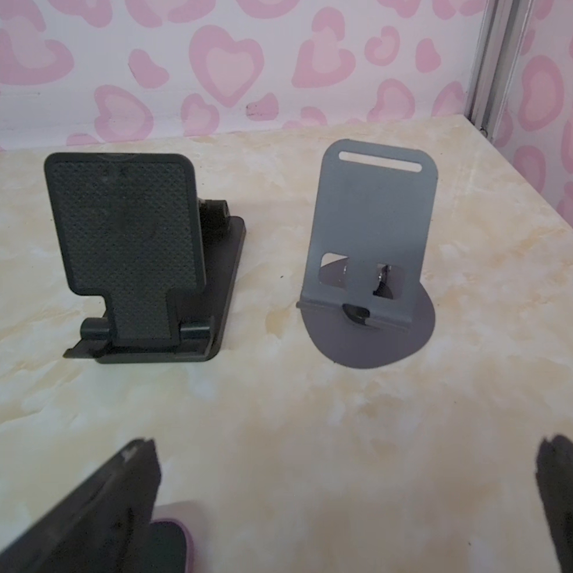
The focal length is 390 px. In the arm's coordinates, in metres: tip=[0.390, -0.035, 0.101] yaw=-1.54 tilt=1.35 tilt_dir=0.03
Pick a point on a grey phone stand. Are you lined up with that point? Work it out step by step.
Grey phone stand: pixel (366, 305)
Where the gripper would land if lowered straight down: (340, 571)
Offset right in the image ≈ 0.012 m
Offset up in the image ≈ 0.093 m
Image right, in the arm's axes = (cos(yaw), sin(yaw)) = (cos(-1.54), sin(-1.54)) = (0.031, -1.000)
Image up, in the arm's axes = (-sin(yaw), cos(yaw)) = (1.000, 0.031)
Move = offset right × image right + offset up × image up = 0.012 × (0.031, -1.000) + 0.093 × (1.000, 0.031) = (0.093, -0.009) m
Goal = tip + move = (0.390, -0.035) + (0.093, -0.009) = (0.483, -0.044) m
Length of the move = √(0.093² + (-0.009)²) = 0.093 m
Lined up (within 0.02 m)? 0.093 ≥ 0.02, so no
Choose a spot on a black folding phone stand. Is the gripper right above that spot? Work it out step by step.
Black folding phone stand: pixel (152, 244)
Where the gripper would land if lowered straight down: (340, 571)
Offset right in the image ≈ -0.095 m
Offset up in the image ≈ 0.108 m
Image right, in the arm's axes = (cos(yaw), sin(yaw)) = (cos(-1.54), sin(-1.54)) = (0.031, -1.000)
Image up, in the arm's axes = (-sin(yaw), cos(yaw)) = (1.000, 0.031)
Move = offset right × image right + offset up × image up = -0.095 × (0.031, -1.000) + 0.108 × (1.000, 0.031) = (0.105, 0.098) m
Goal = tip + move = (0.390, -0.035) + (0.105, 0.098) = (0.495, 0.063) m
Length of the move = √(0.105² + 0.098²) = 0.144 m
Lined up (within 0.02 m)? 0.144 ≥ 0.02, so no
